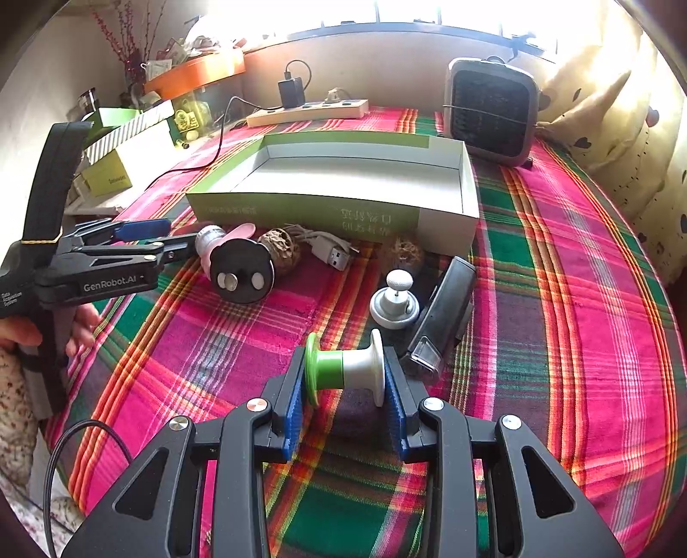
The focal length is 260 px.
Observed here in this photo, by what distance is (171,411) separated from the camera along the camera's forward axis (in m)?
0.115

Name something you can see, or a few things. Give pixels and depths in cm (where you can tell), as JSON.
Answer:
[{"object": "small heater", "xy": [492, 112], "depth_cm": 21.6}, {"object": "power strip", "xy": [307, 113], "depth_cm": 42.7}, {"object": "silver knob", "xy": [394, 301], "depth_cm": 12.7}, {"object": "box", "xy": [301, 206], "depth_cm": 17.5}, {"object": "USB cable", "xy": [331, 253]}]

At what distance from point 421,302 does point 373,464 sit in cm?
9.2

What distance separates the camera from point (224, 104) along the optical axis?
0.520 meters

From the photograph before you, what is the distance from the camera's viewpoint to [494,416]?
0.101 meters

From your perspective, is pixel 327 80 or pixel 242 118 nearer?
pixel 327 80

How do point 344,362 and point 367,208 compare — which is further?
point 367,208

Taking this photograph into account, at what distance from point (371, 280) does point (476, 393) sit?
0.090 metres

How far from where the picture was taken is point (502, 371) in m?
0.115

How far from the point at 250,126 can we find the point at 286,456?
0.599 metres

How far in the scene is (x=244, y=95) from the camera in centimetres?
56.1

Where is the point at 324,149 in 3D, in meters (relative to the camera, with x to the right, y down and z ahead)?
(-0.020, -0.161, 0.279)

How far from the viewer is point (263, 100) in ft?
1.875

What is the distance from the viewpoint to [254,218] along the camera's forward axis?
19.9 centimetres

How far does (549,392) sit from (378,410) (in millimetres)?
95

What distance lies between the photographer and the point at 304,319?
0.149 m

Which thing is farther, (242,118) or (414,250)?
(242,118)

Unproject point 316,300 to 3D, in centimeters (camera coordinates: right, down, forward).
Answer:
(-1.5, 0.7, 15.7)
